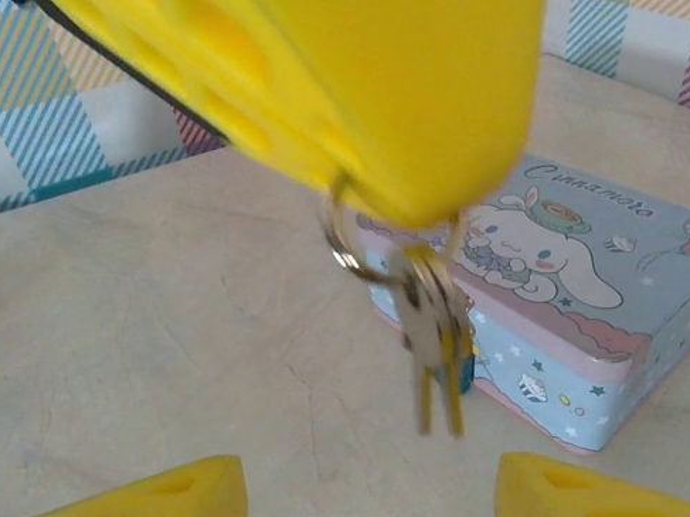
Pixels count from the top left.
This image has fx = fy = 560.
**Question:** What is the two-direction offset between the gripper axis and the key at x=431, y=308? Measure in inches.
**Answer:** 0.3 inches to the right; 1.6 inches up

**Question:** Is the gripper pointing at the cartoon lid at x=573, y=254 tightly enough, meaning within 2 inches? (yes/no)
**Answer:** no

**Question:** The cartoon lid at x=573, y=254 — how far ahead of the fingertips along the approach axis? Measure in inches.
**Answer:** 7.6 inches

